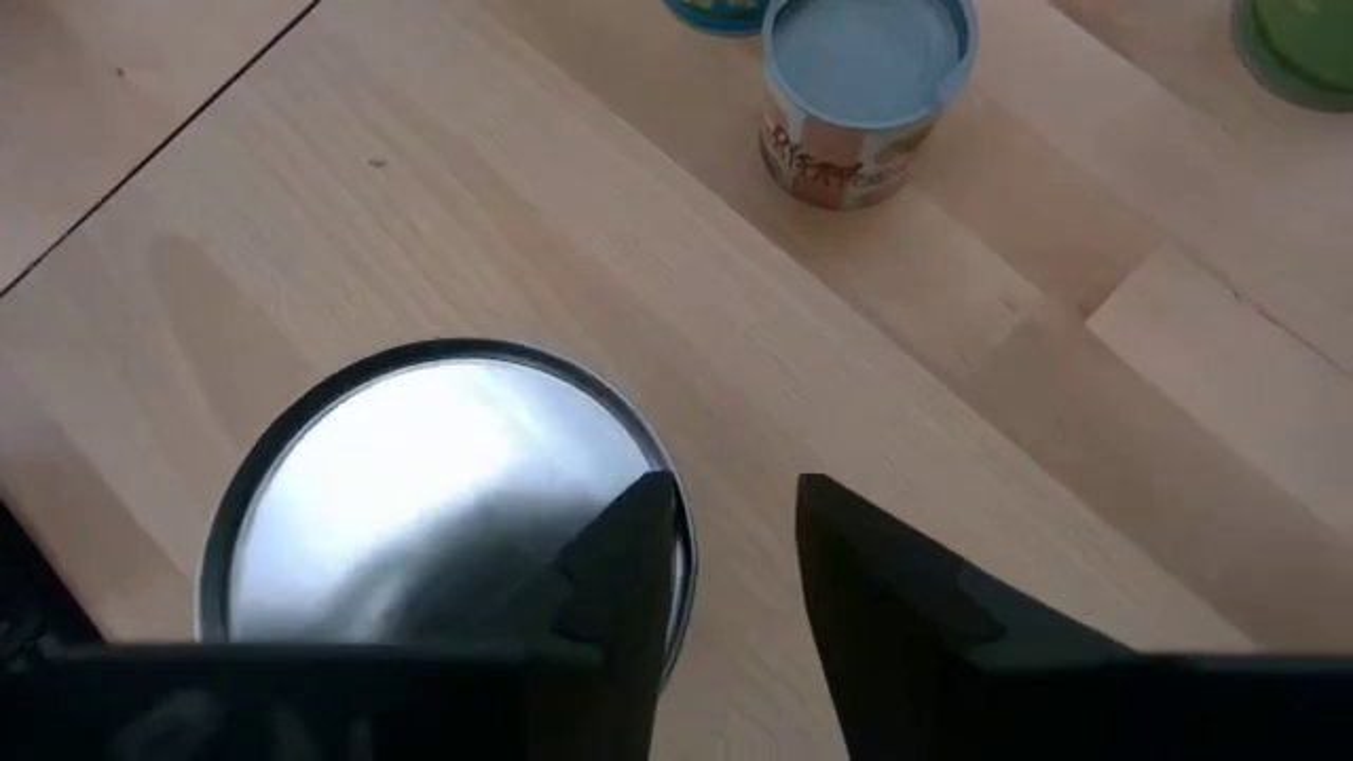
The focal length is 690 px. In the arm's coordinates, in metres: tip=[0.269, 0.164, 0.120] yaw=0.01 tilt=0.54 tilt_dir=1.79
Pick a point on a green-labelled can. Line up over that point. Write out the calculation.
Green-labelled can: pixel (1303, 45)
Where the gripper would land: (748, 495)
Error right in the picture: about 0.195 m
Error up in the picture: about 0.157 m
Picture right, in the arm's axes = (cos(yaw), sin(yaw)) = (cos(0.01), sin(0.01)) = (1.000, 0.010)
Picture up, in the arm's axes = (-sin(yaw), cos(yaw)) = (-0.010, 1.000)
Move = error right * picture right + error up * picture up = 0.195 * (1.000, 0.010) + 0.157 * (-0.010, 1.000) = (0.193, 0.159) m
New position = tip + move = (0.269, 0.164) + (0.193, 0.159) = (0.462, 0.323) m
Length of the move = sqrt(0.193^2 + 0.159^2) = 0.250 m
Lined up before the move (within 0.02 m)? 0.250 >= 0.02, so no
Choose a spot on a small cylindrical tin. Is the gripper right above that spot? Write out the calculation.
Small cylindrical tin: pixel (867, 56)
Where the gripper would land: (748, 495)
Error right in the picture: about 0.037 m
Error up in the picture: about 0.134 m
Picture right, in the arm's axes = (cos(yaw), sin(yaw)) = (cos(0.01), sin(0.01)) = (1.000, 0.010)
Picture up, in the arm's axes = (-sin(yaw), cos(yaw)) = (-0.010, 1.000)
Move = error right * picture right + error up * picture up = 0.037 * (1.000, 0.010) + 0.134 * (-0.010, 1.000) = (0.036, 0.134) m
New position = tip + move = (0.269, 0.164) + (0.036, 0.134) = (0.305, 0.298) m
Length of the move = sqrt(0.036^2 + 0.134^2) = 0.139 m
Lined up (within 0.02 m)? 0.139 >= 0.02, so no
